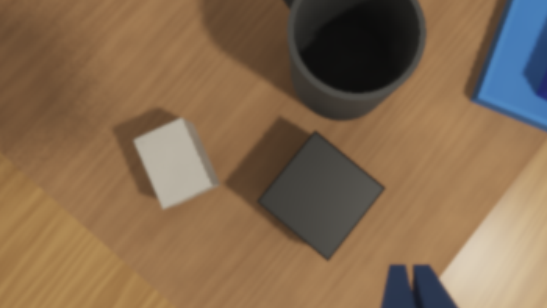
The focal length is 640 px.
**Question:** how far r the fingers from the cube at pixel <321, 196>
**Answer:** 245 millimeters

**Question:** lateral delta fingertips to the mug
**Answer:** Left 5 millimeters

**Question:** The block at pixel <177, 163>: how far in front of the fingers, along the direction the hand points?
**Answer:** 238 millimeters

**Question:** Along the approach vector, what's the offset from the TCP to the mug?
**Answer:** 311 millimeters

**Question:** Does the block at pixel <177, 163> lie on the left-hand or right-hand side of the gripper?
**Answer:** Left

